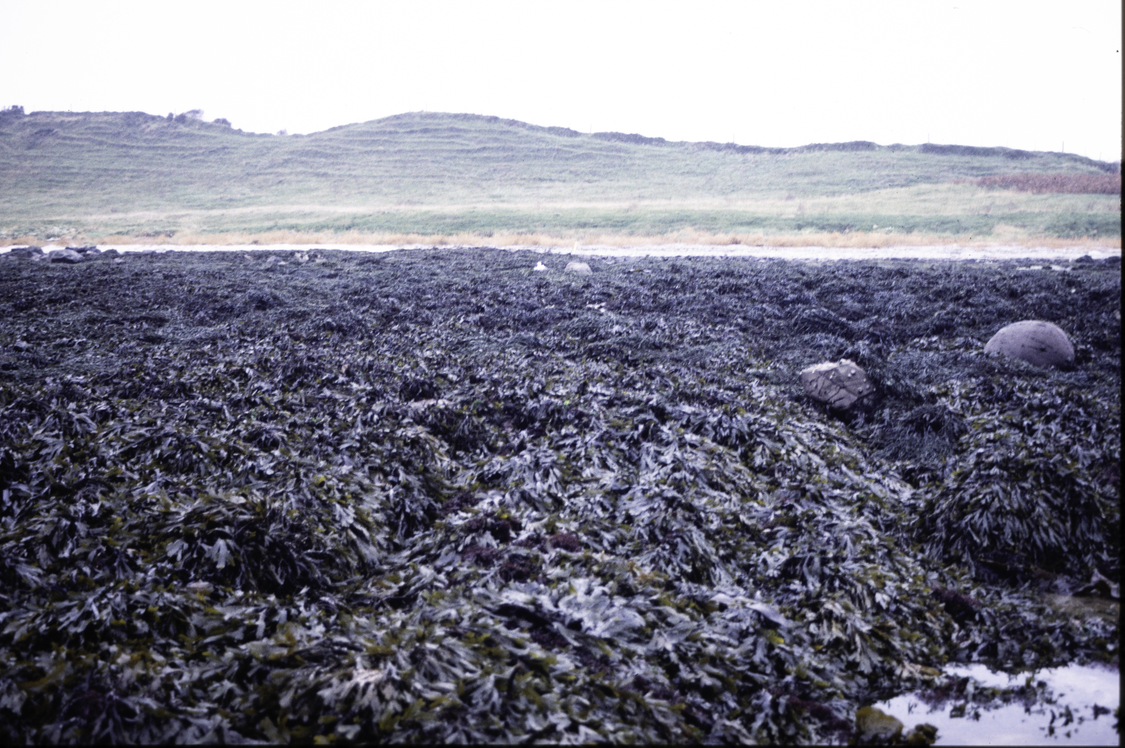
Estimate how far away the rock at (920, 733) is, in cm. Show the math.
Opposite edges: (902, 737), (937, 737)
Actual size ≈ 17.3 cm
Size in the image = 937 - 902 = 35 px
Focal length ≈ 620 px
Depth = focal length × actual size / size in the image = 620 × 17.3 / 35 = 306.5 cm
